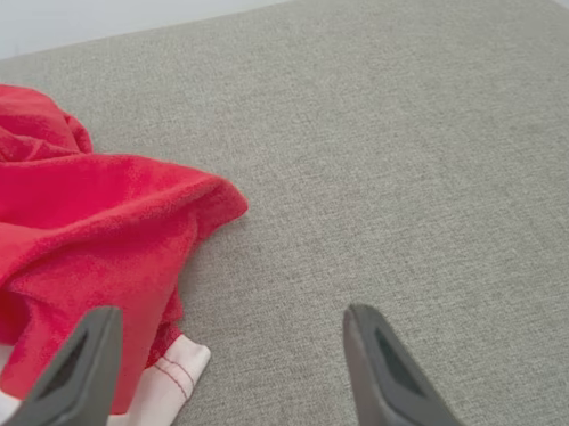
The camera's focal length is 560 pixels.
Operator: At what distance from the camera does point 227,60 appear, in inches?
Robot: about 14.3 inches
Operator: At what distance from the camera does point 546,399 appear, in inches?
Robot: about 7.6 inches
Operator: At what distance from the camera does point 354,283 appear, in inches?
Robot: about 8.9 inches
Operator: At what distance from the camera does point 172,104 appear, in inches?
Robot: about 12.7 inches
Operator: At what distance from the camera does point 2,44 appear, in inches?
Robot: about 21.5 inches
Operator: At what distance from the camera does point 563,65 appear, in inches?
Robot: about 13.9 inches
